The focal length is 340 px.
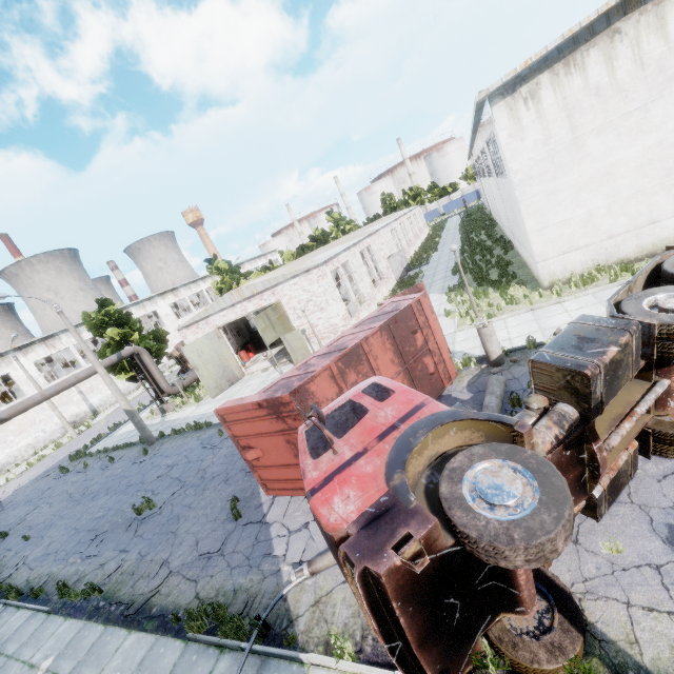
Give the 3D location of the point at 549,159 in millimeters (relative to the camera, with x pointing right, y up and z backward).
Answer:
(7999, 6689, -12703)

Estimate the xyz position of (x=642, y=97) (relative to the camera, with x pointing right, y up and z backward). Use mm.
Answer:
(10213, 7998, -11250)

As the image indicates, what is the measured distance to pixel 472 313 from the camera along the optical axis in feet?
48.9

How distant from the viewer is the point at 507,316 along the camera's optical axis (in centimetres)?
1375

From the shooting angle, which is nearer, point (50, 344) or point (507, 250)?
point (507, 250)

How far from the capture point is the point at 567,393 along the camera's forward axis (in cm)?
466

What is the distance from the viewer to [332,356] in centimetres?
883

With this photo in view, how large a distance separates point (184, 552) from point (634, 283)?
12.3 metres

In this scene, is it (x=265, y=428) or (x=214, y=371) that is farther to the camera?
(x=214, y=371)

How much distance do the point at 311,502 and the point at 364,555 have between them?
3.29ft

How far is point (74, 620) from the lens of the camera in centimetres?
877

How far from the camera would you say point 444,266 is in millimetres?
27891

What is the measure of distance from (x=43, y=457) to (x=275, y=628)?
34.2 m

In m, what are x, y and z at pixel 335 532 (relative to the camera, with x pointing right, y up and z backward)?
(-0.02, -2.20, -3.80)

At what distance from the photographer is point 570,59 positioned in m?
11.4

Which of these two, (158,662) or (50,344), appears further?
(50,344)

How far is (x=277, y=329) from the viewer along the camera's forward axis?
1988 centimetres

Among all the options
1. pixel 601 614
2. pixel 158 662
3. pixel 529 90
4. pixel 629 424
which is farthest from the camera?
pixel 529 90

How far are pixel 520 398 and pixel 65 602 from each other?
1394 centimetres

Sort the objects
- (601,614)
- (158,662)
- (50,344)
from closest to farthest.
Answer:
1. (601,614)
2. (158,662)
3. (50,344)

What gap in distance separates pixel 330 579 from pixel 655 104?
17100mm

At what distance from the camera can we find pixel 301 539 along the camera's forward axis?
779 centimetres

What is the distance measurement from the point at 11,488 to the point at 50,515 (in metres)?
13.2
